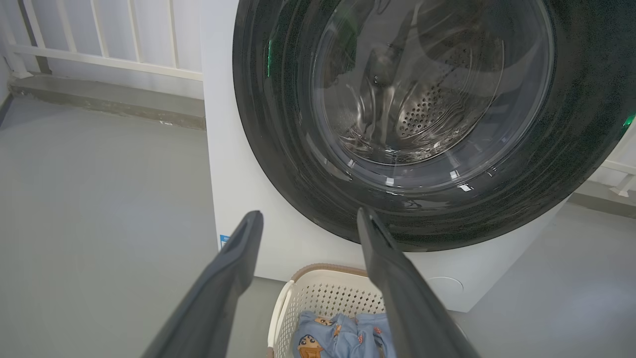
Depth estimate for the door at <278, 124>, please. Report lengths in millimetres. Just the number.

319

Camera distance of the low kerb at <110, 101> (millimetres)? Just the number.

1043

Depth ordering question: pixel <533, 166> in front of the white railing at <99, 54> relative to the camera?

yes

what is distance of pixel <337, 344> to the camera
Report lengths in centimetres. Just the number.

37.8

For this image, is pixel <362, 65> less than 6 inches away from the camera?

no

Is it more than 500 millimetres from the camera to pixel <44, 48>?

yes

